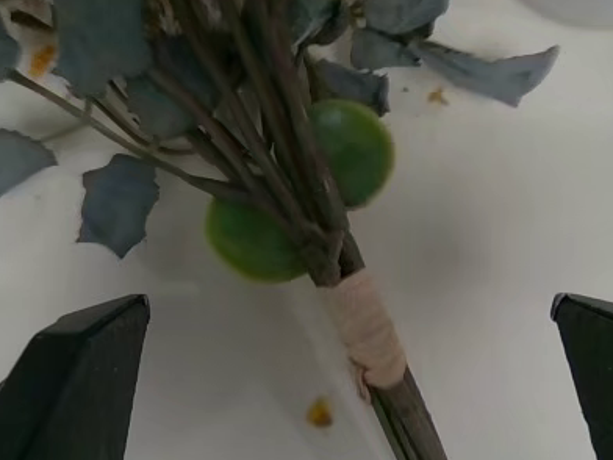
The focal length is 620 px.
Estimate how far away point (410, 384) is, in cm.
13.9
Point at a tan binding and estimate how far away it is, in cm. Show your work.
Pixel: (368, 330)
Endpoints: (344, 279), (390, 386)
Apparent size = sqrt((390 - 344)^2 + (386 - 279)^2) = 116 px
Real size: about 2.5 cm
Distance from the camera = focal length * real size / apparent size = 620 * 2.5 / 116 = 13.4 cm
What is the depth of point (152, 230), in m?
0.152
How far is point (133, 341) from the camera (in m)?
0.096
